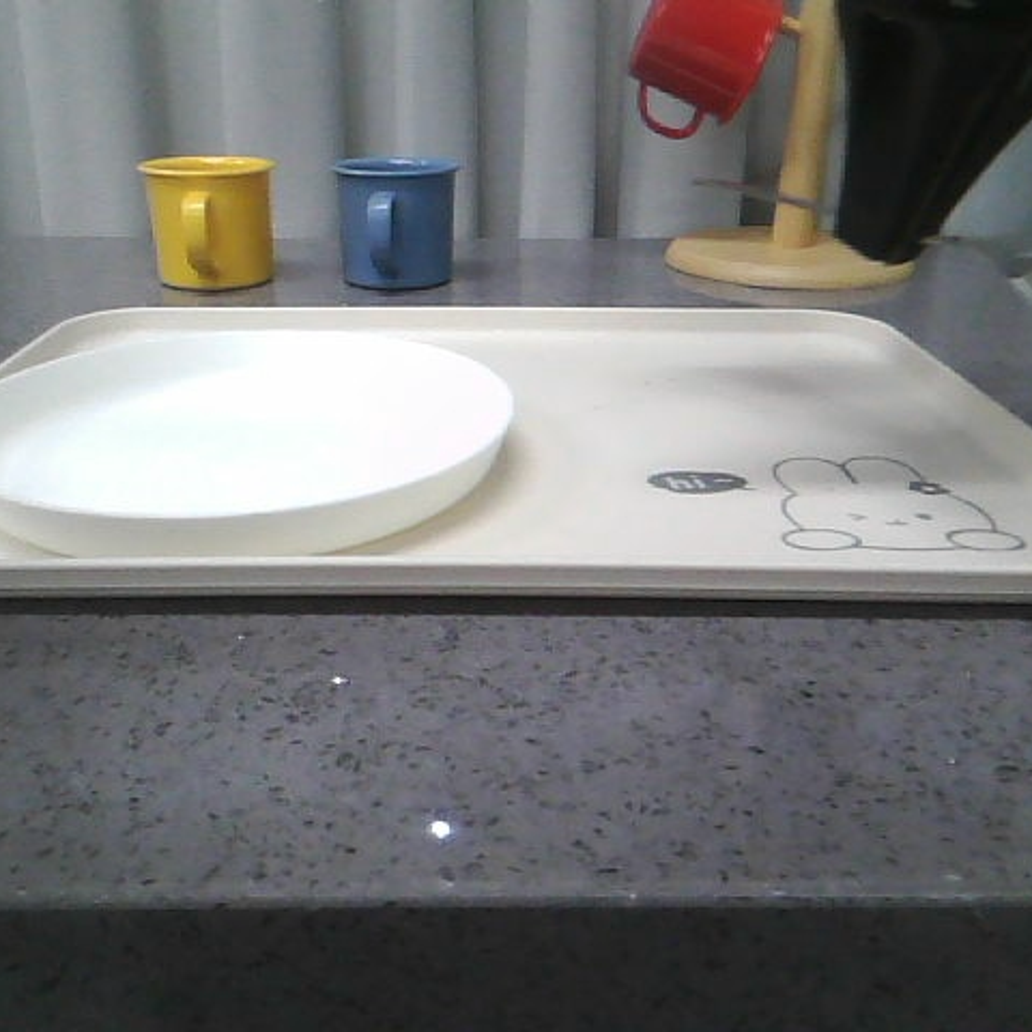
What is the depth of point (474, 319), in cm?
50.7
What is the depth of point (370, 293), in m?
0.616
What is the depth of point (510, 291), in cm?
84.9
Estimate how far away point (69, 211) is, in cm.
76.8
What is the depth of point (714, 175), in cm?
75.5
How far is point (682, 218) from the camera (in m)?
0.770
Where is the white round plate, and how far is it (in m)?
(44, 441), 0.378 m
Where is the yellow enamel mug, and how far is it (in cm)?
(211, 216), 58.8 cm
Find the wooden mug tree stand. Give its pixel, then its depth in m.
(796, 250), 0.665 m
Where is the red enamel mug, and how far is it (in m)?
(706, 56), 0.608 m
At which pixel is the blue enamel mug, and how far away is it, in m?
(396, 213), 0.593 m
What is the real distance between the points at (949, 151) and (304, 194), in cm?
55.4
